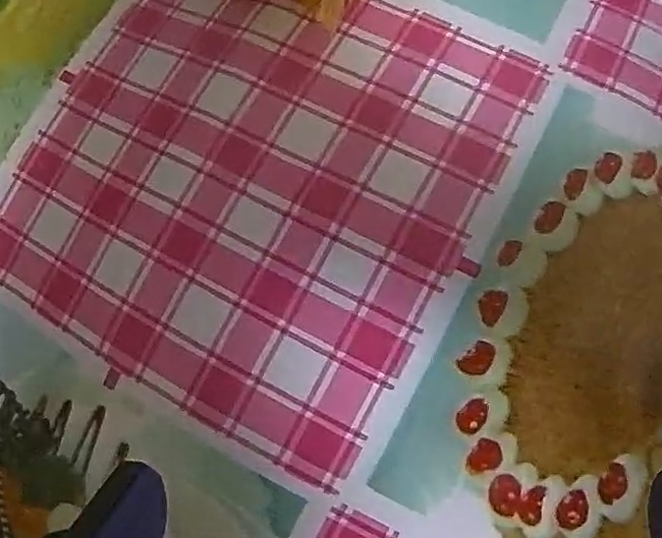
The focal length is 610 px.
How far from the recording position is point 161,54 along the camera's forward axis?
16.3 cm

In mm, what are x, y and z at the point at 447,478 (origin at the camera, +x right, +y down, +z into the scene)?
(26, 47, 128)

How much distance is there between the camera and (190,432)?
0.138m

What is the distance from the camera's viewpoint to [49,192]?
0.157 m

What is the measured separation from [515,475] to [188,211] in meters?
0.102

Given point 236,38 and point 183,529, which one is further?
point 236,38

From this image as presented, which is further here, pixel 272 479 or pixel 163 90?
pixel 163 90

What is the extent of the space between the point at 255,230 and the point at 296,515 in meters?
0.068

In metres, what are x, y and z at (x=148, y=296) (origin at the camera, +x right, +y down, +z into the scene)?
(-0.046, 0.007, 0.146)

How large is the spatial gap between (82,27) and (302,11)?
0.234 feet

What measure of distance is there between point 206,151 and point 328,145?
0.032 m

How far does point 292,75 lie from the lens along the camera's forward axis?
156 millimetres

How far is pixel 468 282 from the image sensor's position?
0.452 feet

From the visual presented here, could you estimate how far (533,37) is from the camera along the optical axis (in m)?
0.151

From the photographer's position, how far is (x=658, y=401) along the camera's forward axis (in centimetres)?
12.6

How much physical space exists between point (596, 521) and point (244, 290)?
100mm

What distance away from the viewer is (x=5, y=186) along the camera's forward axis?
159 millimetres

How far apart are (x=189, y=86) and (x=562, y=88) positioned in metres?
0.101

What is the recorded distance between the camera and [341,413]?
13.5 centimetres

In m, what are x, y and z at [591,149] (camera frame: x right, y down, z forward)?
(0.065, -0.031, 0.141)

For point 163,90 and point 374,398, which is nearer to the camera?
point 374,398
